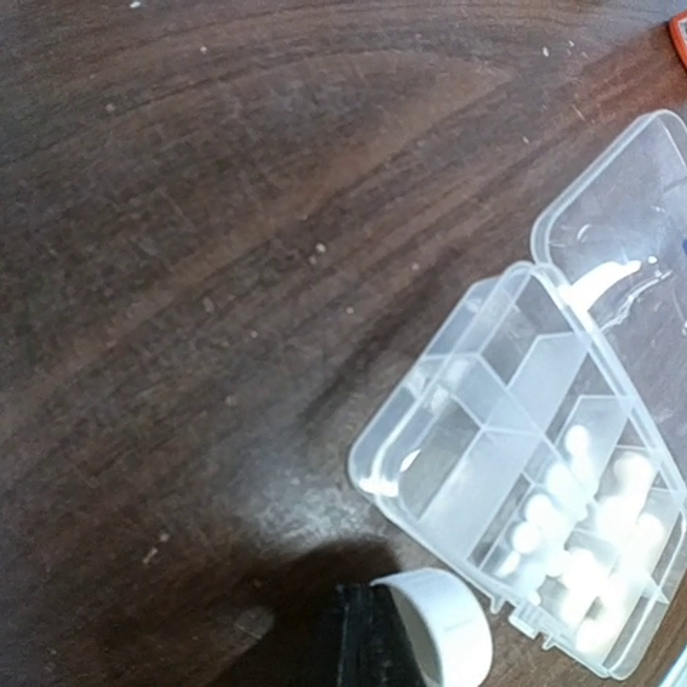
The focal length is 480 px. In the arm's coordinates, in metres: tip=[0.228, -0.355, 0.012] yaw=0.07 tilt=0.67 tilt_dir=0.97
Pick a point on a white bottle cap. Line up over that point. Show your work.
White bottle cap: at (444, 619)
Where the gripper would land: (358, 607)
Error right in the picture ≈ 0.006 m
Error up in the picture ≈ 0.005 m (measured in the arm's xy plane; from this camera angle, the point appears below the landing spot)
Picture right, in the arm's axes = (cos(yaw), sin(yaw)) = (cos(0.07), sin(0.07)) = (0.998, 0.070)
Picture up, in the arm's axes = (-sin(yaw), cos(yaw)) = (-0.070, 0.998)
Move = error right * picture right + error up * picture up = 0.006 * (0.998, 0.070) + 0.005 * (-0.070, 0.998) = (0.006, 0.005) m
Goal = tip + move = (0.228, -0.355) + (0.006, 0.005) = (0.234, -0.350) m
Distance to move = sqrt(0.006^2 + 0.005^2) = 0.008 m
Lined up already (within 0.02 m)? 0.008 < 0.02, so yes
